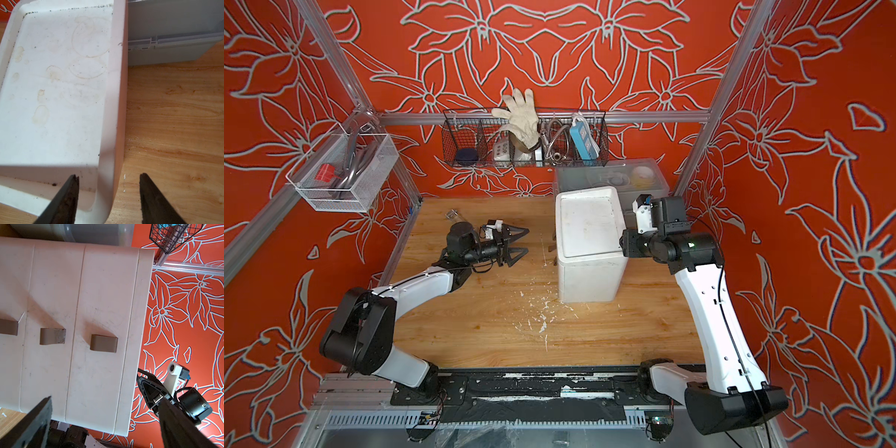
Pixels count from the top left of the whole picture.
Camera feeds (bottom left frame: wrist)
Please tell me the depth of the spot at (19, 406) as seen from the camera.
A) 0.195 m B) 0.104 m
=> A
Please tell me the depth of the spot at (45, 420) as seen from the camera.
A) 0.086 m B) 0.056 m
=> A
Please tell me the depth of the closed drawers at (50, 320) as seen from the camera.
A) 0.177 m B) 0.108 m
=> A
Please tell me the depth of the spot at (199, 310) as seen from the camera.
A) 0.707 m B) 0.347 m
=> A
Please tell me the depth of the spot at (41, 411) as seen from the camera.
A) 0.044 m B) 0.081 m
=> B
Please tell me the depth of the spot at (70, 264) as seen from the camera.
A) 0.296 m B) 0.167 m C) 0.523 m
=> B
